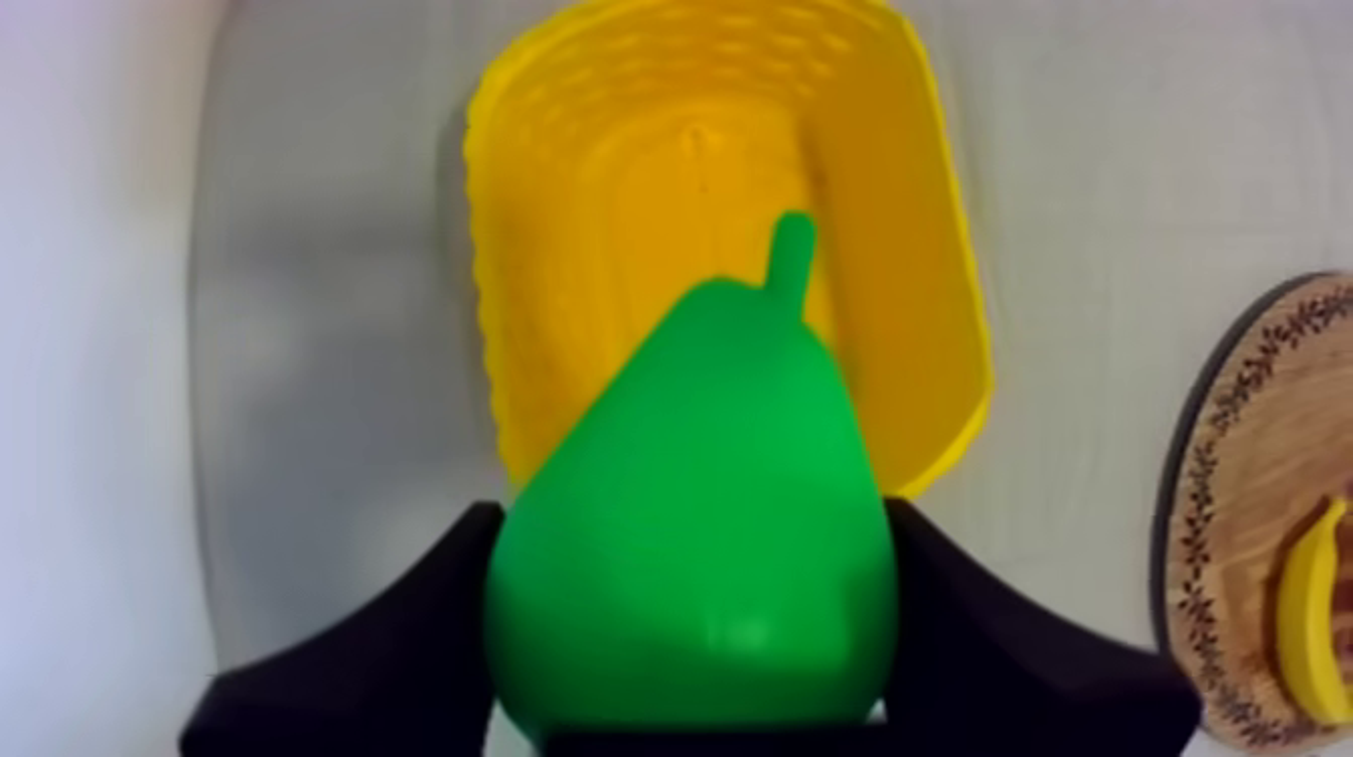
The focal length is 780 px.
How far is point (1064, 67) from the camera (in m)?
0.39
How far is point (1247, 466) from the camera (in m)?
0.38
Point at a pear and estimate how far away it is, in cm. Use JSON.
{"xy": [627, 651], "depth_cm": 9.5}
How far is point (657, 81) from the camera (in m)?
0.36
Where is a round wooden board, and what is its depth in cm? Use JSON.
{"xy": [1261, 456], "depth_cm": 37.8}
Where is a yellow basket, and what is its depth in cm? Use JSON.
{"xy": [679, 117], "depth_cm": 39.2}
